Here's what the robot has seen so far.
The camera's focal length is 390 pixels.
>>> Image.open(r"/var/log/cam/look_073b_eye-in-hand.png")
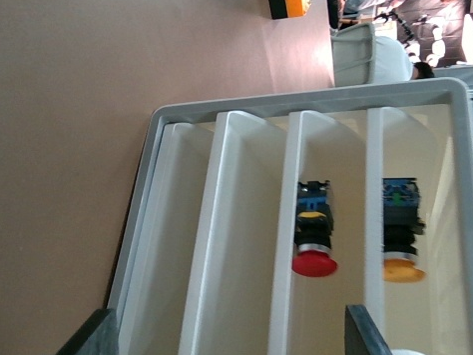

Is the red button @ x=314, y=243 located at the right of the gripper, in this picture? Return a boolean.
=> true
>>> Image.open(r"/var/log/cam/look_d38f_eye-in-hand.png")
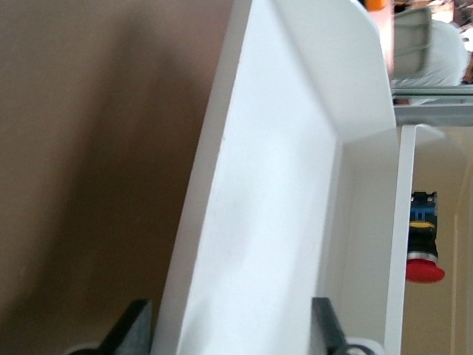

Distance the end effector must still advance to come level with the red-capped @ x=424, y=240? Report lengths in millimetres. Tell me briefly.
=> Roughly 172 millimeters.
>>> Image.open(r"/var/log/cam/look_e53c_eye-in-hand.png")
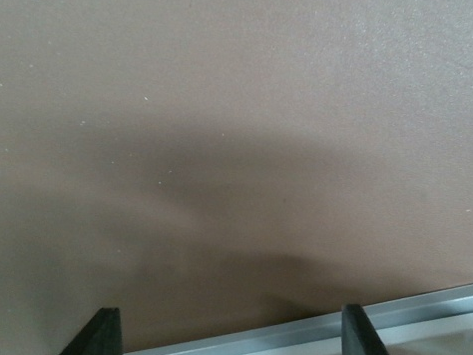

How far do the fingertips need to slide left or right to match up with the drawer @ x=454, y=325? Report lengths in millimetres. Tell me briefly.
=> 103 millimeters to the right, more or less.
